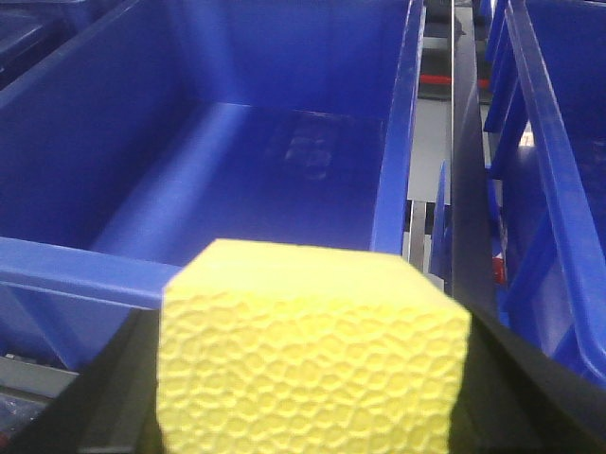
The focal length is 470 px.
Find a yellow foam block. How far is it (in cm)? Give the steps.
Location: (312, 359)
Edge pixels: (158, 347), (467, 347)
Span in the image = 467 - 158 = 309 px
True span ≈ 5.2 cm
Distance from the camera = focal length × true span / span in the image = 470 × 5.2 / 309 = 7.9 cm
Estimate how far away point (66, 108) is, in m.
0.47
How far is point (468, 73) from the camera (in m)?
0.67
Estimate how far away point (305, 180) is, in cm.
59.3
